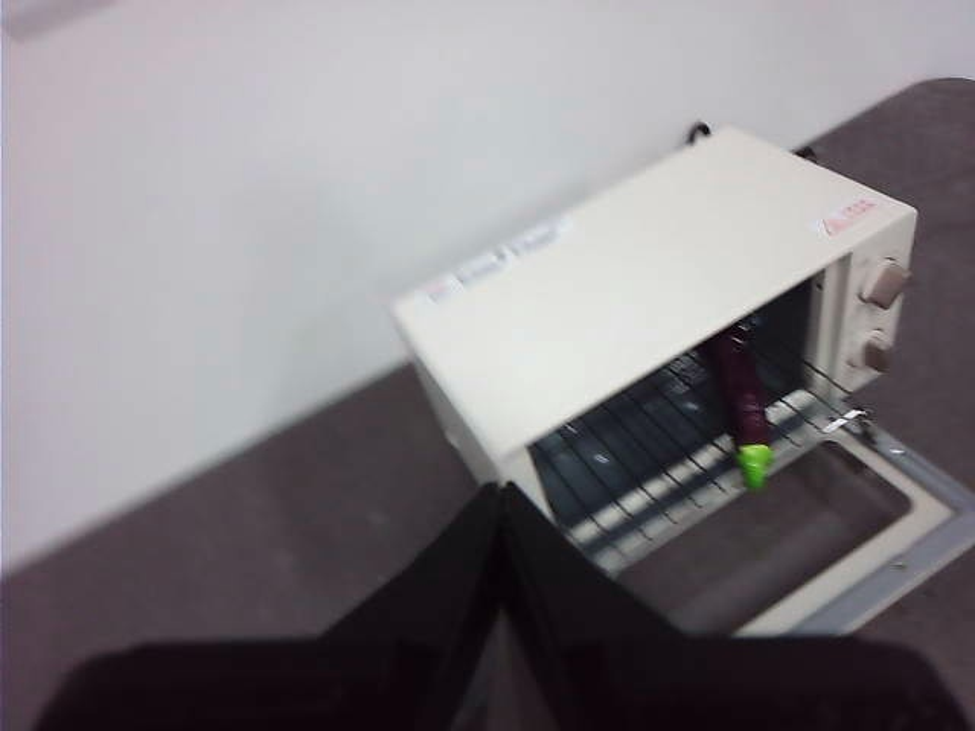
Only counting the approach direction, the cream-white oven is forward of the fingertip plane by 41 centimetres.
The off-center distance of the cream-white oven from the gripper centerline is 11 centimetres right.
